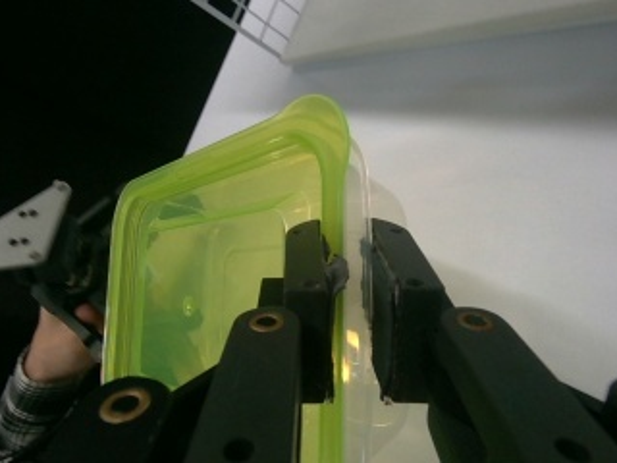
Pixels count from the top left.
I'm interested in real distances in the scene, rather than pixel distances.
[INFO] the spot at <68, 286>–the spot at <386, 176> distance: 22.9 cm
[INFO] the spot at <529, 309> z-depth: 14.9 cm
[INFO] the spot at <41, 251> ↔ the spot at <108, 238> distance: 5.7 cm
